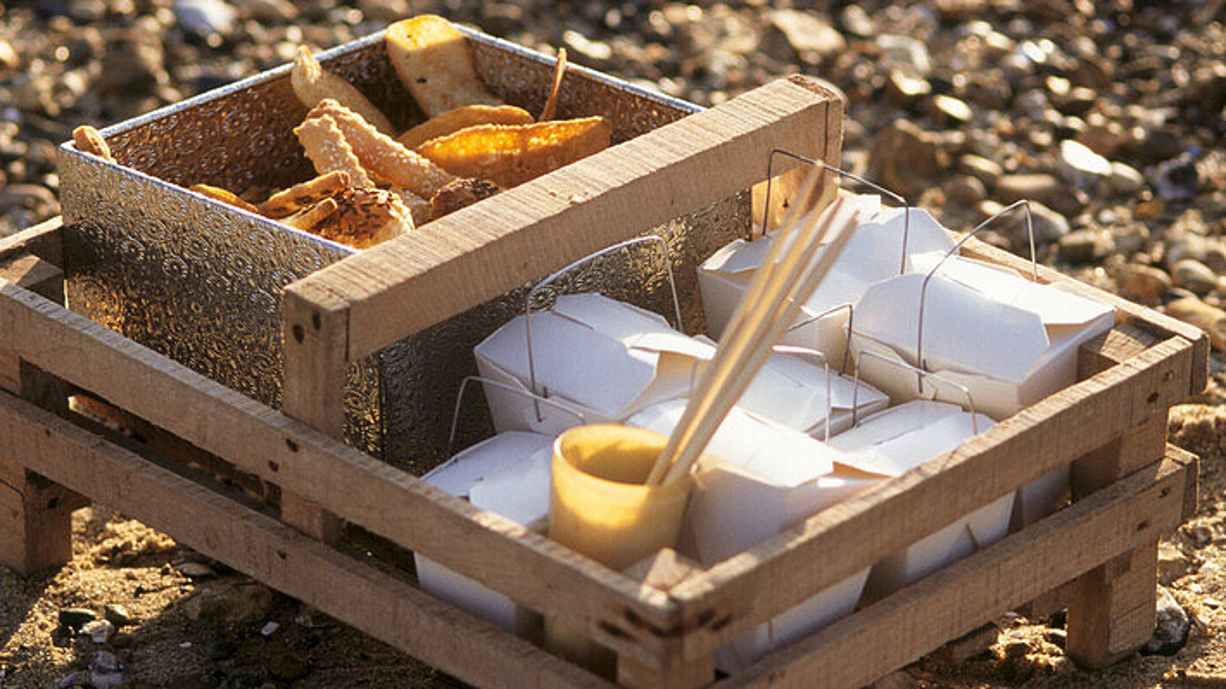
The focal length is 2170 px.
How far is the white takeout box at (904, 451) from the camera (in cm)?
324.4
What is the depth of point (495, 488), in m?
3.14
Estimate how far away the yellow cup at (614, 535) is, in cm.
297.5
